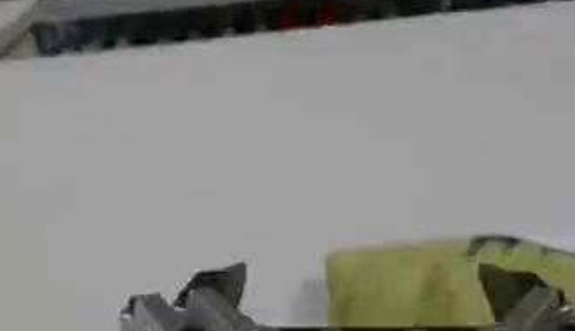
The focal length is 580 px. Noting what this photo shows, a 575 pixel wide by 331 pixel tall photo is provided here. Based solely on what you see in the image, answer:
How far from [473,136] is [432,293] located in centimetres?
16.4

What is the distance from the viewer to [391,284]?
0.276m

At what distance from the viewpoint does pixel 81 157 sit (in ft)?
1.412

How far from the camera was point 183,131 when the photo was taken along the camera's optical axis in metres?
0.448

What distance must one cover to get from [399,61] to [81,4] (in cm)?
78.0

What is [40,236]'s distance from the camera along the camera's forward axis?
0.354 m

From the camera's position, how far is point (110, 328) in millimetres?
284

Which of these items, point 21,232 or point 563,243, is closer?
point 563,243

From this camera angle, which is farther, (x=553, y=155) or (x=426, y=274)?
(x=553, y=155)

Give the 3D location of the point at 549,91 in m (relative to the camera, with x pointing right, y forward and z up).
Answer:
(0.210, 0.442, 0.059)

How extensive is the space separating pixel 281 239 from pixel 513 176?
150 millimetres

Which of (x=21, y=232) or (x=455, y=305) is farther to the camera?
(x=21, y=232)

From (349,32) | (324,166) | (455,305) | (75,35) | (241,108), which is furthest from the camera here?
(75,35)

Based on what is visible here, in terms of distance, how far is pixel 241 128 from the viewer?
1.457 feet

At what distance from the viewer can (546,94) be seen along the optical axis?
0.437m

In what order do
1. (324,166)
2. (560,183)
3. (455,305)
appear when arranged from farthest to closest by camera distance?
(324,166), (560,183), (455,305)

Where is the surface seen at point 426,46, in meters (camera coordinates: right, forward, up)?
(0.136, 0.548, 0.117)

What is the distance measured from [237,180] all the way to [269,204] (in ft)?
0.122

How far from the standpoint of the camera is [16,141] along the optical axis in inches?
18.26

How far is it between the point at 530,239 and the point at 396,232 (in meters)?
0.071

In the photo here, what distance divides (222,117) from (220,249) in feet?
0.534

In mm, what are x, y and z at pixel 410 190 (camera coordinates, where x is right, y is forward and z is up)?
(76, 352, -15)

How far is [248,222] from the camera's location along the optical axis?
34.3 cm
